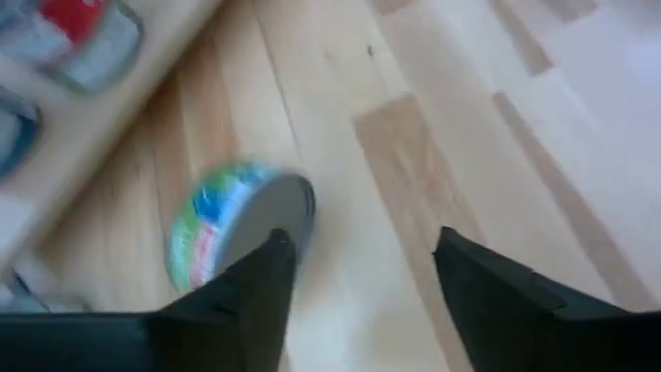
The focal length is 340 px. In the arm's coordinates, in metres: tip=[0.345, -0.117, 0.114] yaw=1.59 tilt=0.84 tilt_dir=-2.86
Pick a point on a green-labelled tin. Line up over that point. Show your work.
Green-labelled tin: at (251, 199)
Where the gripper would land: (398, 291)
Offset right in the image ≈ -0.054 m
Offset up in the image ≈ 0.032 m
Image right, in the arm's axes = (cos(yaw), sin(yaw)) = (cos(1.59), sin(1.59)) = (-0.019, 1.000)
Image up, in the arm's axes = (-sin(yaw), cos(yaw)) = (-1.000, -0.019)
Move = offset right × image right + offset up × image up = -0.054 × (-0.019, 1.000) + 0.032 × (-1.000, -0.019) = (-0.031, -0.055) m
Goal = tip + move = (0.345, -0.117) + (-0.031, -0.055) = (0.314, -0.172) m
Length of the move = √((-0.031)² + (-0.055)²) = 0.063 m
Lined up to begin with (within 0.02 m)? 0.063 ≥ 0.02, so no
